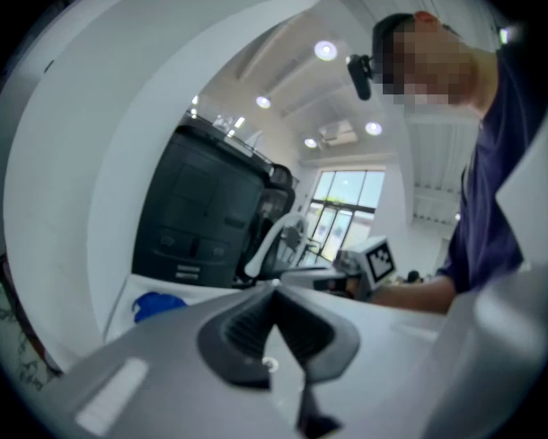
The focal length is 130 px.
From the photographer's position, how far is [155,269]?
431 millimetres

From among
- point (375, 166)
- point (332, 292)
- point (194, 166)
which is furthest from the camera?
point (375, 166)

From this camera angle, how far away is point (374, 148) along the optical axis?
3971mm

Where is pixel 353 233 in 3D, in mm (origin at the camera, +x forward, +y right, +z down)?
(4586, 2955, 517)

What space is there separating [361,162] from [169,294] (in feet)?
20.878

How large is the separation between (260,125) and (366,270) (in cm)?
637.0

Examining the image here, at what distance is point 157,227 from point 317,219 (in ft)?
19.611

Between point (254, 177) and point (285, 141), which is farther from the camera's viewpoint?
point (285, 141)

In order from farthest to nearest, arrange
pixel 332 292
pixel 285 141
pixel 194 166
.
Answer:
1. pixel 285 141
2. pixel 194 166
3. pixel 332 292

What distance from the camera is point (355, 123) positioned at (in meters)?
3.786

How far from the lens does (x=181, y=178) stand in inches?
17.35

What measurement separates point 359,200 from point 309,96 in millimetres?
4202

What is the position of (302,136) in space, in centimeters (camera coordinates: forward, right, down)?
(573.9, 134.3, -394.6)

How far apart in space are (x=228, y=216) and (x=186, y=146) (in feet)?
1.124

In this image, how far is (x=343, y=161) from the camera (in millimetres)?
5219

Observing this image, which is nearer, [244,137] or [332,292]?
[332,292]

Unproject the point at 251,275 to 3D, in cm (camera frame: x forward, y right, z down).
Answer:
(27.6, -4.9, 12.1)

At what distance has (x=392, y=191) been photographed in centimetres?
367.5

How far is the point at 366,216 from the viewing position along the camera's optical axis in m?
4.392

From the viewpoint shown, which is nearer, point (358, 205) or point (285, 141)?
point (358, 205)

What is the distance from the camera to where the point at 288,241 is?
259.3cm

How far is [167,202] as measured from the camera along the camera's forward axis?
430 mm

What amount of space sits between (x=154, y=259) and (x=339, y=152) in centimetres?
644.2
